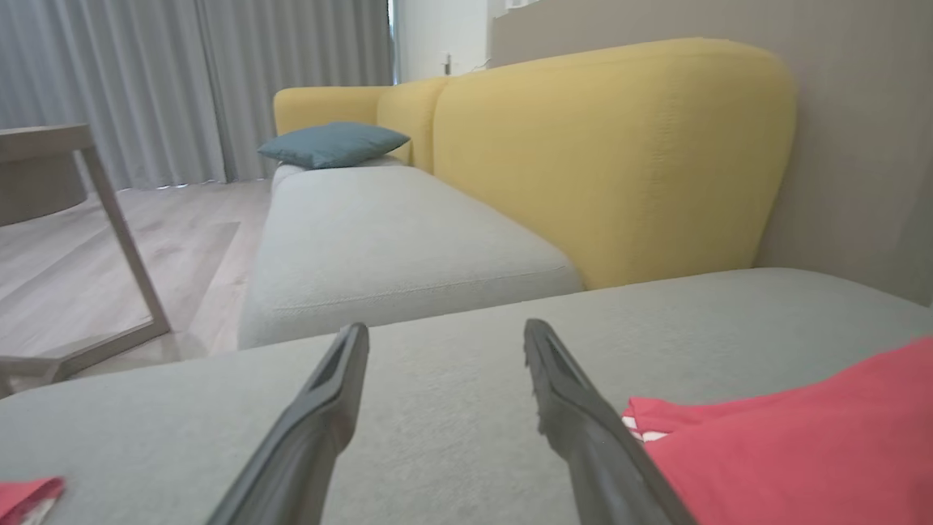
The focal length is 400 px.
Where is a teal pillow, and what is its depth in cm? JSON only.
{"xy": [337, 145], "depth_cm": 157.1}
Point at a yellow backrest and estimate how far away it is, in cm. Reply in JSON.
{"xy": [622, 142], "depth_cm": 61.8}
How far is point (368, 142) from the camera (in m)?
1.640
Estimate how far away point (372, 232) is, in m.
0.728
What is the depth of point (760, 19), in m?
0.649
